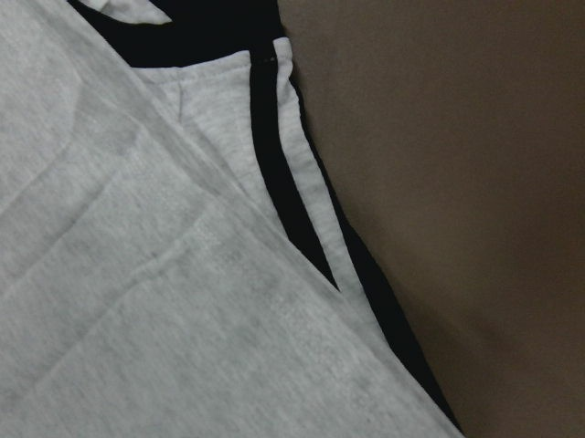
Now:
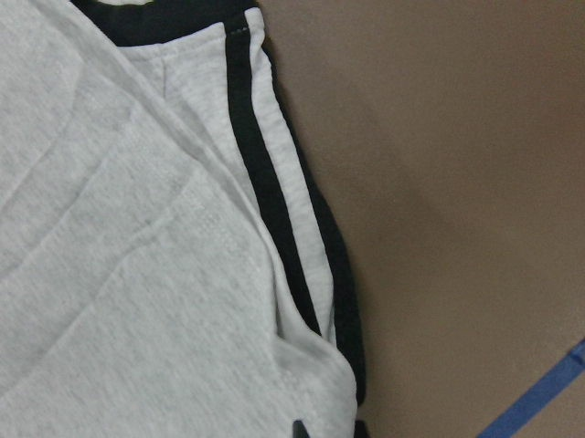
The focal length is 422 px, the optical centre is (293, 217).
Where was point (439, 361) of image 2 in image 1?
out of view
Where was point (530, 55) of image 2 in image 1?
out of view
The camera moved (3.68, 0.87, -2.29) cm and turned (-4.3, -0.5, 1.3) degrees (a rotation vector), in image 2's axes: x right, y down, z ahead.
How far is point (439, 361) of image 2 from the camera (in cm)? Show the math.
Match in image 1: out of view, so can't triangulate
Estimated depth ≈ 18.7 cm
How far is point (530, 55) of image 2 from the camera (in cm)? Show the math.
Match in image 1: out of view, so can't triangulate
Estimated depth ≈ 18.3 cm
